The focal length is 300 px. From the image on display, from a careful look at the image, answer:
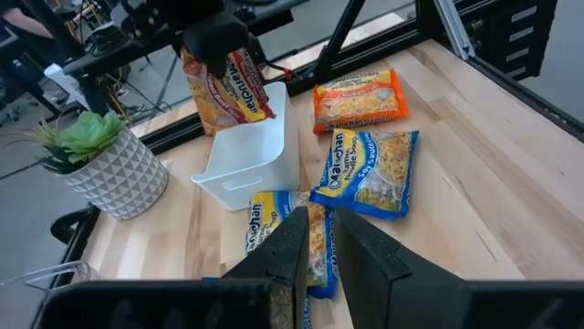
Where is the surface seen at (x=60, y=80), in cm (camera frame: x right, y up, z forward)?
(-264.6, 97.7, 330.7)

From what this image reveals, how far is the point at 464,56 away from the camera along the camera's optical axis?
483 millimetres

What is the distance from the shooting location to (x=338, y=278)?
1.036 feet

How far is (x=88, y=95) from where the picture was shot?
0.976 meters

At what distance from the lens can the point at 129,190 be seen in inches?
19.30

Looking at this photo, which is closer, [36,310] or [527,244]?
[527,244]

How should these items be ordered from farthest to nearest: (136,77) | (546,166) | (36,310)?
(136,77), (36,310), (546,166)

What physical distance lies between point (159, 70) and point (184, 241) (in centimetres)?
380.5

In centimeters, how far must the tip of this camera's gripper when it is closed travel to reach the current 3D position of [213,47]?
24.8

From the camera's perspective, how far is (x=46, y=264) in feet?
6.345

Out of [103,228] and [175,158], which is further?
[175,158]

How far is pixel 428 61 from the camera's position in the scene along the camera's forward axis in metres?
0.515

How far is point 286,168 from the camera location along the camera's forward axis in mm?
394

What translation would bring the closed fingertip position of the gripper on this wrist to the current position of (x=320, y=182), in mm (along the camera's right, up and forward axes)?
(25, -1, 283)

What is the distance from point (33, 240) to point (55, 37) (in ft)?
6.601

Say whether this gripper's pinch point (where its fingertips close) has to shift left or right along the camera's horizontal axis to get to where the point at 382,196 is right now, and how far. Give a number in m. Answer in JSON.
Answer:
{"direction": "right", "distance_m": 0.089}

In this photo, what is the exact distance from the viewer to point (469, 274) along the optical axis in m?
0.275

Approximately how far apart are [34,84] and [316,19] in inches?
137.51

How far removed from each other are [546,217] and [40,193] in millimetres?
3535

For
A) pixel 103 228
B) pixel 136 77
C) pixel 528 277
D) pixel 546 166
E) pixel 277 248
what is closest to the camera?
pixel 277 248

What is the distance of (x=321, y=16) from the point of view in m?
2.954

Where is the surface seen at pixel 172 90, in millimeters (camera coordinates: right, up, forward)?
(-1290, 804, 3100)

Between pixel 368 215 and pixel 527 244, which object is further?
pixel 368 215

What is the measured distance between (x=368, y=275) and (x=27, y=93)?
17.658 feet

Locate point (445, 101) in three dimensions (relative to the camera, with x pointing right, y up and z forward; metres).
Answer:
(0.223, 0.097, 0.434)

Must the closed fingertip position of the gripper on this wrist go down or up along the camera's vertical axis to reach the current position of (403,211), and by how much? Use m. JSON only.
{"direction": "down", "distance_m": 0.030}

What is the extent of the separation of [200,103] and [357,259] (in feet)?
1.295
